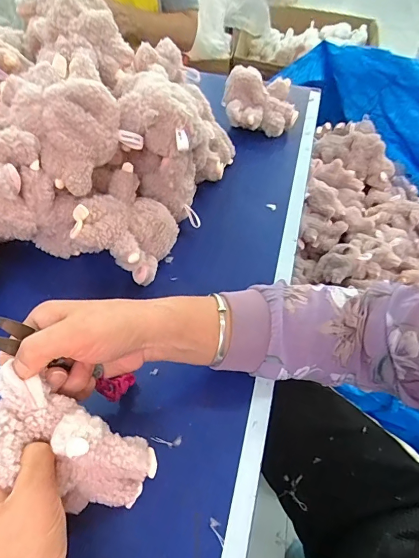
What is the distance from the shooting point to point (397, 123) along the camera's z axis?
128.0 centimetres

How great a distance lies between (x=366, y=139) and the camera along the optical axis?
1191 millimetres

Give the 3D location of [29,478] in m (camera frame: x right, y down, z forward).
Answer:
(-0.115, 0.128, 0.216)

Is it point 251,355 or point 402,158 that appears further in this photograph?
point 402,158

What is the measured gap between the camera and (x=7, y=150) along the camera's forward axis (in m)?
0.37

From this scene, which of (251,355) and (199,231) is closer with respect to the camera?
(251,355)

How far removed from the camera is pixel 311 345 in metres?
0.36

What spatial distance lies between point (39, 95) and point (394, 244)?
35.14 inches

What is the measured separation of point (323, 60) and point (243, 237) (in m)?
1.00

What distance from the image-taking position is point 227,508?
0.30 meters

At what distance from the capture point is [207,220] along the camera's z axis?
525 millimetres

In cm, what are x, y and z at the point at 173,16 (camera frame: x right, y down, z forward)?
(-9.5, -58.9, 98.1)

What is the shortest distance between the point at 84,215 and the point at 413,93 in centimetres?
118.2

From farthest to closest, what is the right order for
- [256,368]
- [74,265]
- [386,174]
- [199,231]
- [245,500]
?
[386,174] > [199,231] > [74,265] > [256,368] > [245,500]

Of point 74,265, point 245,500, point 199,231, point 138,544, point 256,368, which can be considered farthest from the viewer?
point 199,231

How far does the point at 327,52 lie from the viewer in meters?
1.30

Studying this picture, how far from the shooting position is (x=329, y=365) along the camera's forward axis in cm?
37.5

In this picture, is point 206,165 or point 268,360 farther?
point 206,165

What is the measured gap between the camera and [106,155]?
1.346 ft

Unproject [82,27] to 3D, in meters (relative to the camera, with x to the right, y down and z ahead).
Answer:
(-0.145, -0.272, 0.456)

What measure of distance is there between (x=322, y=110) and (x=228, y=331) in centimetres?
124.3

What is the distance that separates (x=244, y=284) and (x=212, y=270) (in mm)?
42

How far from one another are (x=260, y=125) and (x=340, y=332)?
16.18 inches
